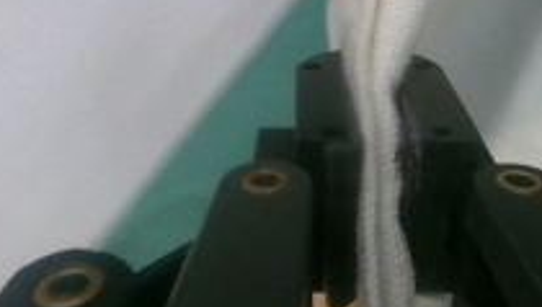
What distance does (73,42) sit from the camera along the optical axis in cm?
20.5

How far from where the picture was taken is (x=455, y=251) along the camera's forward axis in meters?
0.085

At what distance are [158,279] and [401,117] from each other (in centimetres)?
4.8

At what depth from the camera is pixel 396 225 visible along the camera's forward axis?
0.291 ft

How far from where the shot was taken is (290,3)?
0.656 ft

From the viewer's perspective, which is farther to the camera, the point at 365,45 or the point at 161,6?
the point at 161,6

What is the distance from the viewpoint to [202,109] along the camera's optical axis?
18.5 cm

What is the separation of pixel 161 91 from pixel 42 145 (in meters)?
0.041

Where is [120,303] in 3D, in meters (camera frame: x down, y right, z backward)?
(0.017, -0.017, -0.064)

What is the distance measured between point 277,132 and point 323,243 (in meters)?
0.024

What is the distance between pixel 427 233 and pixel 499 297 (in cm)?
1.7

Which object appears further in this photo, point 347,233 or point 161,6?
point 161,6

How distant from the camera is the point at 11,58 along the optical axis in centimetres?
20.5

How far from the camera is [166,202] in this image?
0.565 feet

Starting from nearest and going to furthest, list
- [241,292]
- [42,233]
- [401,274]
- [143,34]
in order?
[241,292] → [401,274] → [42,233] → [143,34]

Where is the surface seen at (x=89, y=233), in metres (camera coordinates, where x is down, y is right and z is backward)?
(0.024, -0.053, -0.171)

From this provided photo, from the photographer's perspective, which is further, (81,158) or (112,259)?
(81,158)

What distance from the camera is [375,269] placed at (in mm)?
89

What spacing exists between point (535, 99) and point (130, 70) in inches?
5.13

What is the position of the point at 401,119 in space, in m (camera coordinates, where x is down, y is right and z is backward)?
(-0.006, 0.022, -0.094)

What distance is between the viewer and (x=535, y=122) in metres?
0.150

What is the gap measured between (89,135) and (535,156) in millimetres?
137

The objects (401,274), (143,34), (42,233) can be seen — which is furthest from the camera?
(143,34)
